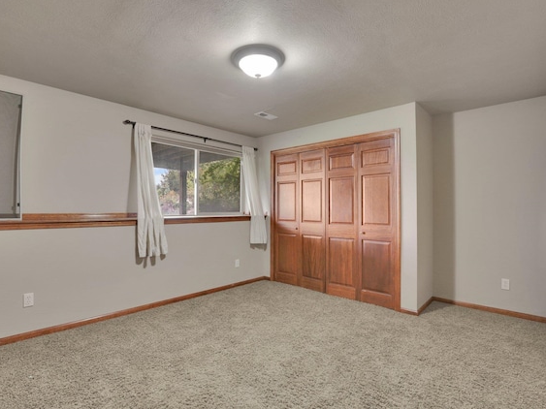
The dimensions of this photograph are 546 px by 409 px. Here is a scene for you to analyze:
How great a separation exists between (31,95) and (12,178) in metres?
0.80

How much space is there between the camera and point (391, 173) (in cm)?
371

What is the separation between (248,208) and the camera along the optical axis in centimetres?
493

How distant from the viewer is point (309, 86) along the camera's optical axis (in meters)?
3.01

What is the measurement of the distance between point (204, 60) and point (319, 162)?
7.74 feet

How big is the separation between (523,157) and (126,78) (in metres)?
4.14

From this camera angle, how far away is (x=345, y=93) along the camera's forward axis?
3.20 meters

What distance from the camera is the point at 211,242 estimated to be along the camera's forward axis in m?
4.31

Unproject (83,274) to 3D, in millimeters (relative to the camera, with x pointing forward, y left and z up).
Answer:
(3060, 1925, -715)

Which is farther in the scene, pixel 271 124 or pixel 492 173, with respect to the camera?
pixel 271 124

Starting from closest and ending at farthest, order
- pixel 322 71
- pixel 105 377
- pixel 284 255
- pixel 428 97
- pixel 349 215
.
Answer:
pixel 105 377 → pixel 322 71 → pixel 428 97 → pixel 349 215 → pixel 284 255

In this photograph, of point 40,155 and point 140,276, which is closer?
point 40,155

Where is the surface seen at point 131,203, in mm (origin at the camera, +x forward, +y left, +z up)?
(3575, 1675, 17)

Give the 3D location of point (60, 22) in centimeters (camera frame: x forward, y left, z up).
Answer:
(192, 136, 117)

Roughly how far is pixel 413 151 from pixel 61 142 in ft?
12.2

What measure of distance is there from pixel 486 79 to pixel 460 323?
2.38m

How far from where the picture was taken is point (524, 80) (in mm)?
2912

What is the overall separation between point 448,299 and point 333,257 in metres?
1.47

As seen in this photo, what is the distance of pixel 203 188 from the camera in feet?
14.5

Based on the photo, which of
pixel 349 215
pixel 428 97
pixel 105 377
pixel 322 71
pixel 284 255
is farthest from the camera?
pixel 284 255

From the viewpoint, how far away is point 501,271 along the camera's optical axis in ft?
11.8

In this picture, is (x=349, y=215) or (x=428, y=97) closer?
(x=428, y=97)

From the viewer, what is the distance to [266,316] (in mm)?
3374
